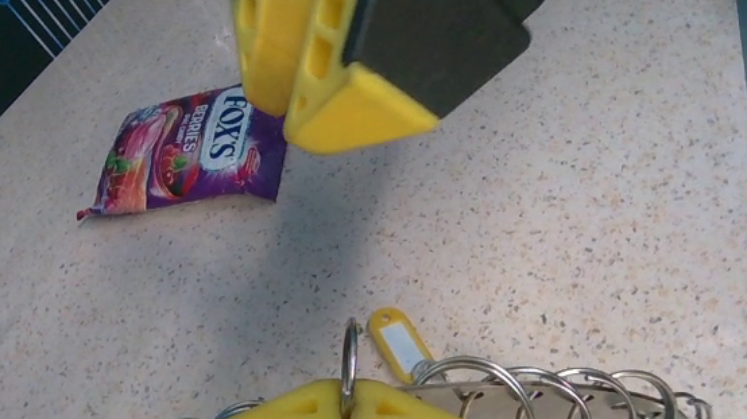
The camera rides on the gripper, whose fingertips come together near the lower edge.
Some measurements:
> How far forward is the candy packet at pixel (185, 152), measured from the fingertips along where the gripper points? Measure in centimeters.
30.7 cm ahead.
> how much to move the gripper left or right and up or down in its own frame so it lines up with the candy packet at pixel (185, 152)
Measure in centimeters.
The gripper should go 12.4 cm to the left and 6.3 cm down.
